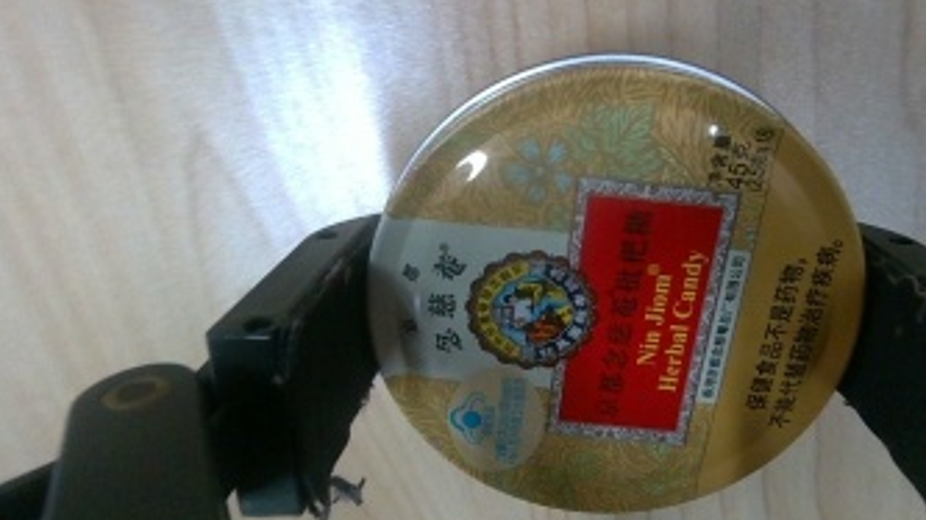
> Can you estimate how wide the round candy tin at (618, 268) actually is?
From the image, the width of the round candy tin at (618, 268) is estimated at 6.5 centimeters.
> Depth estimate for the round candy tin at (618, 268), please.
The camera sees the round candy tin at (618, 268) at a depth of 7.8 centimeters.
